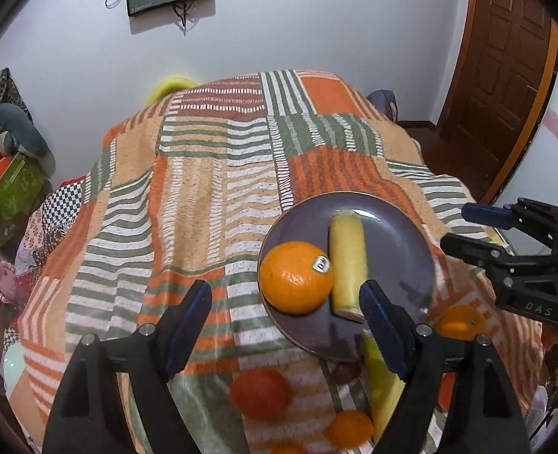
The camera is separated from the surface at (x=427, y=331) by 2.7 in.
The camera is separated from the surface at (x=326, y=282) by 7.5 in.
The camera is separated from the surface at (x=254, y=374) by 5.9 in.
